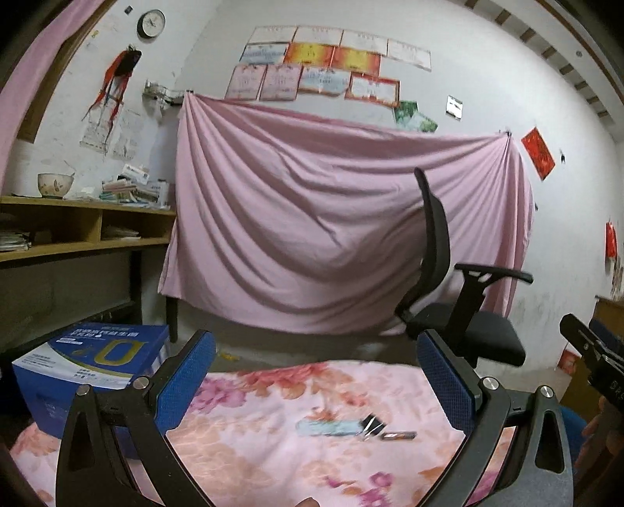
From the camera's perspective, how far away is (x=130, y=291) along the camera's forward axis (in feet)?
3.721

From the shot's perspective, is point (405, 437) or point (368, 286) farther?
point (368, 286)

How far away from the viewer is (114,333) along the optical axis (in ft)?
0.700

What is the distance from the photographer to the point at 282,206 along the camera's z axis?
3.376ft

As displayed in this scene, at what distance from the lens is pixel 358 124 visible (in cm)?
96.9

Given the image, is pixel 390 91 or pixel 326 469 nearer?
pixel 326 469

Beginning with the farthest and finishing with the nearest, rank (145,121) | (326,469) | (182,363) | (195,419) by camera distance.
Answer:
(145,121) → (195,419) → (326,469) → (182,363)

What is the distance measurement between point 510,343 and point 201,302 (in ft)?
4.122

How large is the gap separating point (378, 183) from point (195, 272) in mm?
930

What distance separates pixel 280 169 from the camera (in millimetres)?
1003

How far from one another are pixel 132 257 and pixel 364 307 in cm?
131.6

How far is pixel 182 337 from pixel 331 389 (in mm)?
1198

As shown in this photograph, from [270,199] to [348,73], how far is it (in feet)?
2.785

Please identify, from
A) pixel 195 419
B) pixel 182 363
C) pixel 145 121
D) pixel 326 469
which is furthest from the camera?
pixel 145 121

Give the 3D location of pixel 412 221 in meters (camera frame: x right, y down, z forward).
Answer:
(0.455, -0.190, 1.028)

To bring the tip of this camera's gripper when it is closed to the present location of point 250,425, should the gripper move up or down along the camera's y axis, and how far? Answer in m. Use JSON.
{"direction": "down", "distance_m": 0.136}

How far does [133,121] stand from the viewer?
0.842 metres

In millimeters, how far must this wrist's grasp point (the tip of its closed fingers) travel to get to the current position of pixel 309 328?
980

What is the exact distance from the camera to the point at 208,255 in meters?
1.022

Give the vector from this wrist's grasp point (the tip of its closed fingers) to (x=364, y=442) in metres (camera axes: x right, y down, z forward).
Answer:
(0.054, 0.155, 0.066)

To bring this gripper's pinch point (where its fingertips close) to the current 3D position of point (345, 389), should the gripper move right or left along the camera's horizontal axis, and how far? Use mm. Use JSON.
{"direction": "right", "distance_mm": 43}

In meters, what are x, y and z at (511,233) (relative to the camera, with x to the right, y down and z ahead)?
(1.068, -0.157, 0.953)

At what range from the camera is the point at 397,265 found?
1036 mm

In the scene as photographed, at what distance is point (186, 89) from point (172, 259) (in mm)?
1063

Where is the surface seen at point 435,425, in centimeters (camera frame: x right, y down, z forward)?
(15.7, 20.9, 22.7)

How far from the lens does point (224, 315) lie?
1040mm

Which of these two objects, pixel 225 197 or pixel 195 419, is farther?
pixel 225 197
